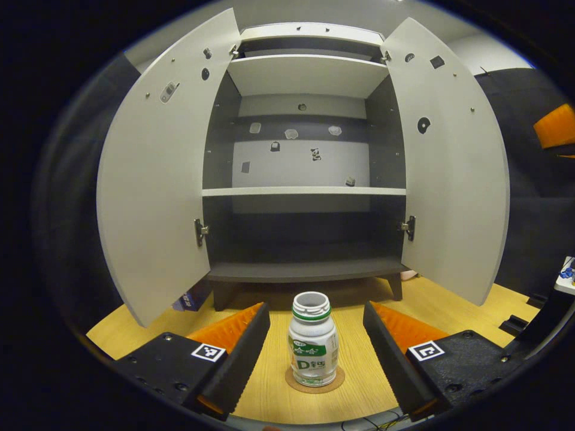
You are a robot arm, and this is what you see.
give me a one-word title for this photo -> cabinet
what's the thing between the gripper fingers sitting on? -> a round brown coaster
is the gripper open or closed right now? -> it's open
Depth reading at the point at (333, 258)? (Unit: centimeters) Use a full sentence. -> The camera depth at the point at (333, 258) is 47.5 centimetres.
